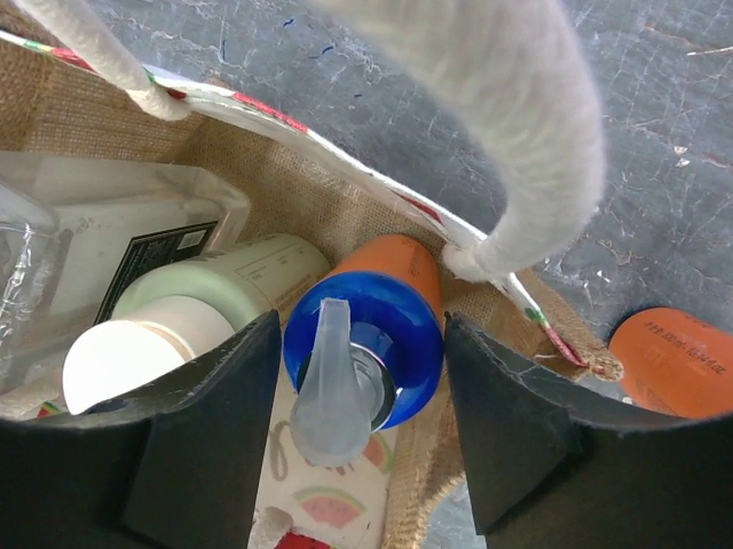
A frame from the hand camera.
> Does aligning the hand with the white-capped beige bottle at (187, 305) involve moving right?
no
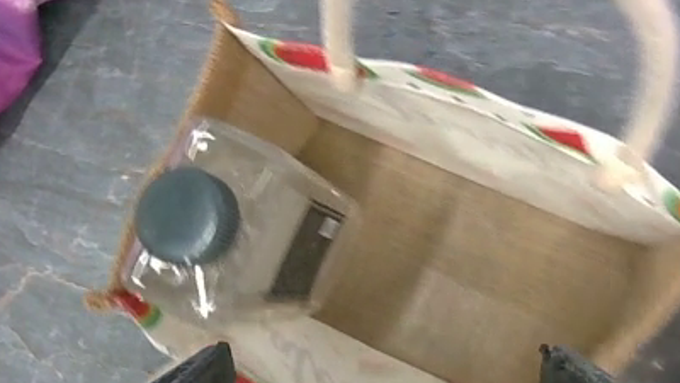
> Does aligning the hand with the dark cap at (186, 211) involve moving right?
no
